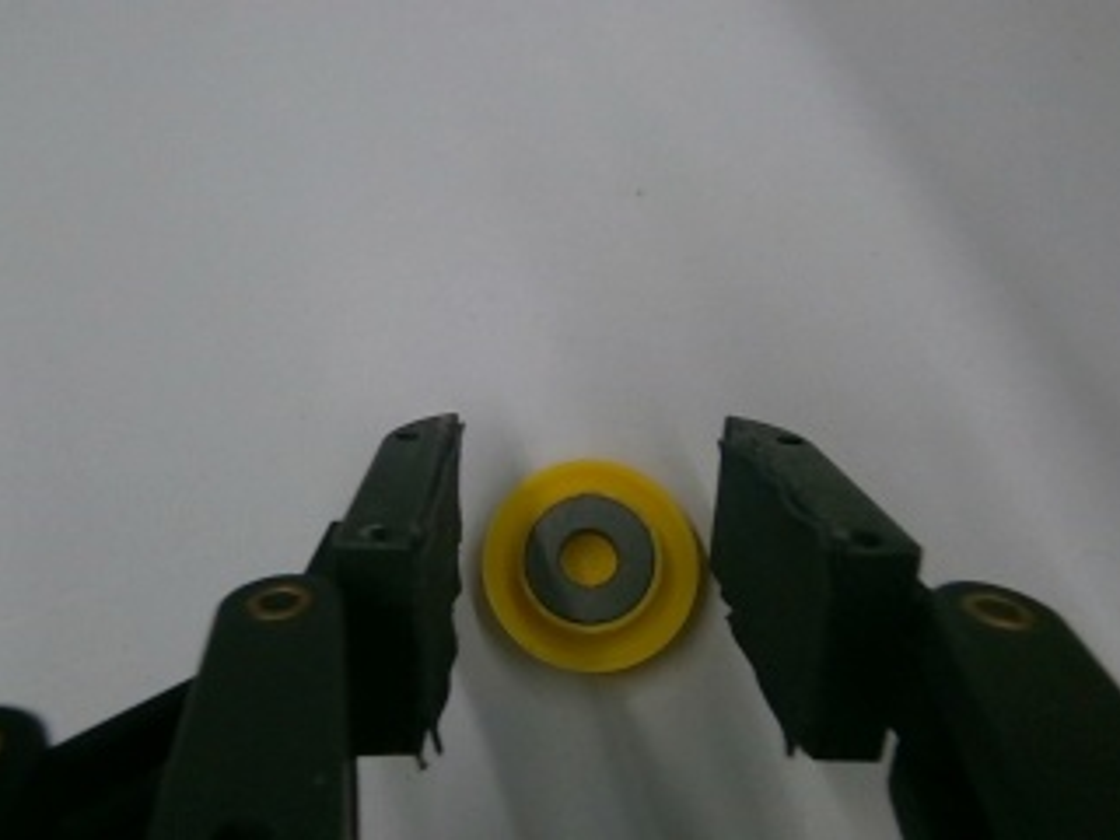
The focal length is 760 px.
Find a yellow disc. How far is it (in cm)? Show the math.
Position in the image: (593, 649)
Endpoints: (515, 492), (666, 643)
Size in the image = √((666 - 515)² + (643 - 492)²) = 214 px
Real size ≈ 3.0 cm
Distance = focal length · real size / size in the image = 760 · 3.0 / 214 = 10.7 cm
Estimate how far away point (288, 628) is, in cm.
6.1
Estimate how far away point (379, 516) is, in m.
0.073
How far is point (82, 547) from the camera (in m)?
0.117
